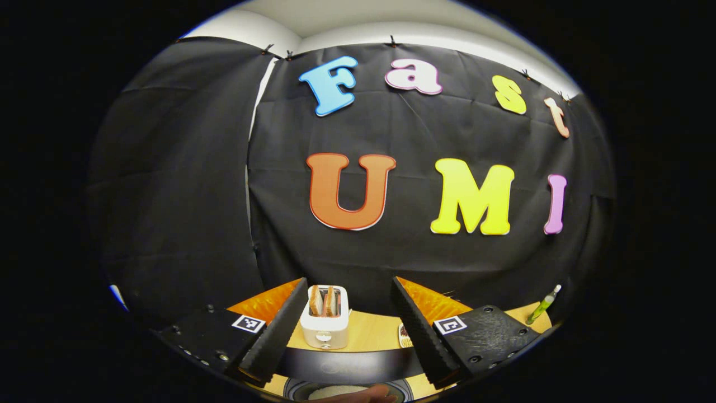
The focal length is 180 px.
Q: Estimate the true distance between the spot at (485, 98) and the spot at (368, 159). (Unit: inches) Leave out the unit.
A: 24.9
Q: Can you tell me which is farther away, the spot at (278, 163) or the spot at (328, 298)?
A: spot at (278, 163)
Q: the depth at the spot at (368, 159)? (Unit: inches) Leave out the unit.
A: 25.0
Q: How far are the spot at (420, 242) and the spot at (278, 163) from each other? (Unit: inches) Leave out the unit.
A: 26.0
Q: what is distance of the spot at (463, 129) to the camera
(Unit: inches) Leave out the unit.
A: 21.5
